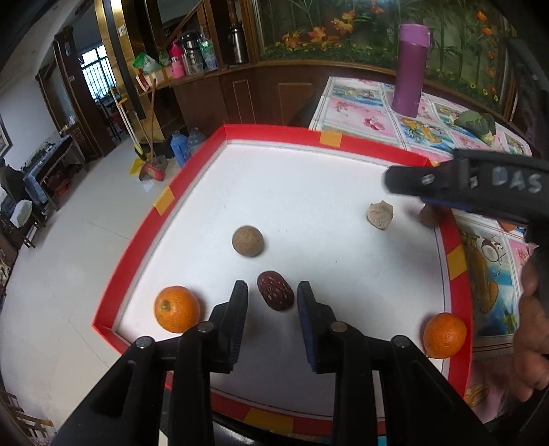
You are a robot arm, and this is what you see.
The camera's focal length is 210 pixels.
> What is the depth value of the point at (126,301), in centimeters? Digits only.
13.8
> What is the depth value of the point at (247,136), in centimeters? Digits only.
25.1
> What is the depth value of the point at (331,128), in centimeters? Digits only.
29.1
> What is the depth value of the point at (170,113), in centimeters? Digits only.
160.7
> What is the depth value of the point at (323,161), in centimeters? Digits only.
22.8
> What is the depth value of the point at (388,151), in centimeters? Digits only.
20.9
